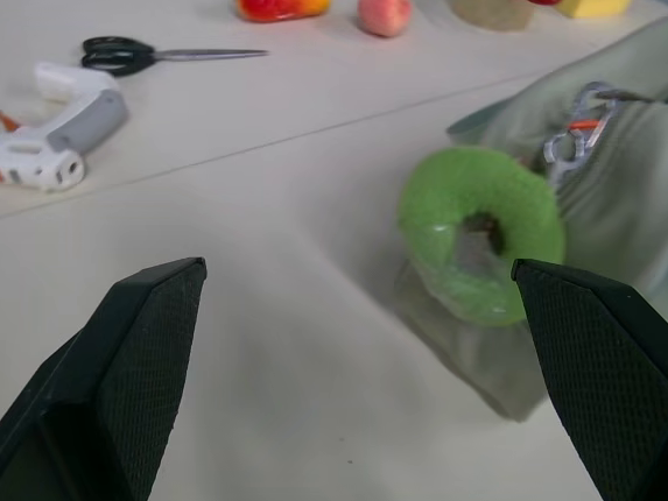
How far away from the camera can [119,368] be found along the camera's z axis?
2.46 inches

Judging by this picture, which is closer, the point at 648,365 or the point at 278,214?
the point at 648,365

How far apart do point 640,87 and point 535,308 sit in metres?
0.148

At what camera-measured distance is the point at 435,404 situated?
23.8 centimetres

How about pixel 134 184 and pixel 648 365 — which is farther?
pixel 134 184

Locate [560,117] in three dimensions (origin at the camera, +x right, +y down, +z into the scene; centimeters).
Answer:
(9.0, -5.3, 18.2)

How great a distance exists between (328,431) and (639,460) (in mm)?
173

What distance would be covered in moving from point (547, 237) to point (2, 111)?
40.1 centimetres

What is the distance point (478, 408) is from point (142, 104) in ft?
1.116

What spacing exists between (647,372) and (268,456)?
7.10 inches

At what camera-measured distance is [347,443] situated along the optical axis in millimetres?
219

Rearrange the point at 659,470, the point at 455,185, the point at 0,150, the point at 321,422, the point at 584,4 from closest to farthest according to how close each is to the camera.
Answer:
the point at 659,470, the point at 455,185, the point at 321,422, the point at 0,150, the point at 584,4

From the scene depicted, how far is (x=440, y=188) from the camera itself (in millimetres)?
166

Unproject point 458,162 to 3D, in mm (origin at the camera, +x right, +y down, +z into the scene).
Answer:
(45, -32, 165)

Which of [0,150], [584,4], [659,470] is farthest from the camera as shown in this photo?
[584,4]

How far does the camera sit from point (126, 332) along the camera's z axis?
0.215 ft

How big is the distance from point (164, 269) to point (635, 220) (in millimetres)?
153

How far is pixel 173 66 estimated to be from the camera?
1.365 feet

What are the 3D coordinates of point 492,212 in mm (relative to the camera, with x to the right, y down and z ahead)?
(58, -14, 168)

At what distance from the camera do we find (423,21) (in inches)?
21.20

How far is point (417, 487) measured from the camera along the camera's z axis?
209 millimetres

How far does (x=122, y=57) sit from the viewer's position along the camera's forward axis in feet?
1.321

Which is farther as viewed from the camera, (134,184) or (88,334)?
(134,184)
